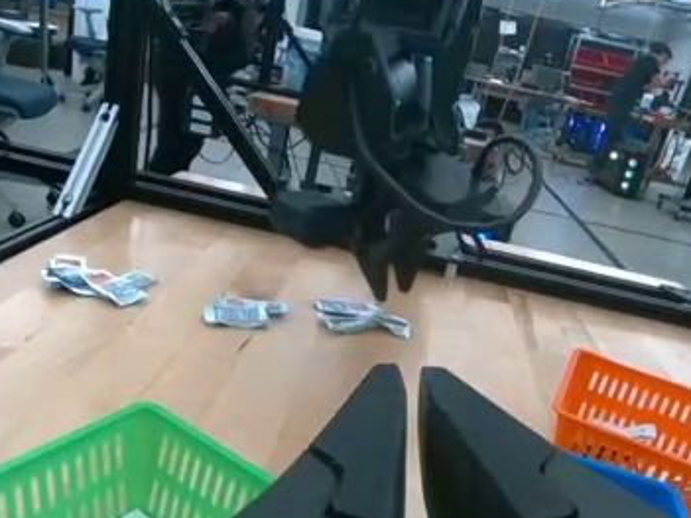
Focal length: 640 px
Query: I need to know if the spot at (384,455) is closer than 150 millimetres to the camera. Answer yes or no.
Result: yes
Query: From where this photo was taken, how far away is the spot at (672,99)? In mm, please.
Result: 4057 millimetres
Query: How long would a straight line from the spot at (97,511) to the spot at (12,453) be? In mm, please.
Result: 97 millimetres
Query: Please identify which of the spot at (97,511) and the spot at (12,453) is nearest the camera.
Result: the spot at (97,511)
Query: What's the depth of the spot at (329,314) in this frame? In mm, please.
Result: 617 millimetres
